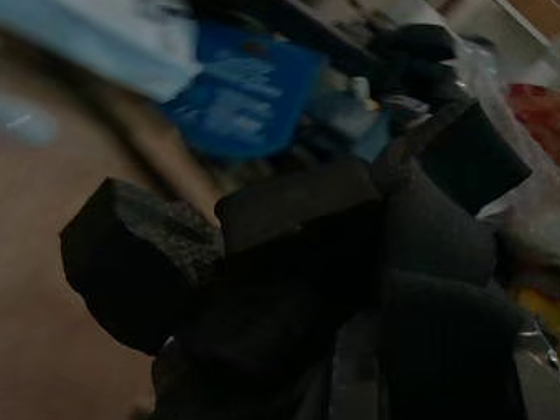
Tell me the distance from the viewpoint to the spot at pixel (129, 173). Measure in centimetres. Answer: Approximately 24.7 centimetres
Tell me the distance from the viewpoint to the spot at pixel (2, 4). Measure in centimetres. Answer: Approximately 26.3 centimetres
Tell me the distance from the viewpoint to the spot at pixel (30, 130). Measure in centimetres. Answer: Approximately 22.7 centimetres
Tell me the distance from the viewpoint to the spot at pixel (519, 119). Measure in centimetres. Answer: Approximately 50.6 centimetres
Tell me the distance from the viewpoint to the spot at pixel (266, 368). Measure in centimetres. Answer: Approximately 11.3 centimetres
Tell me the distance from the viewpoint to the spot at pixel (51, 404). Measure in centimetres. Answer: Approximately 14.5 centimetres
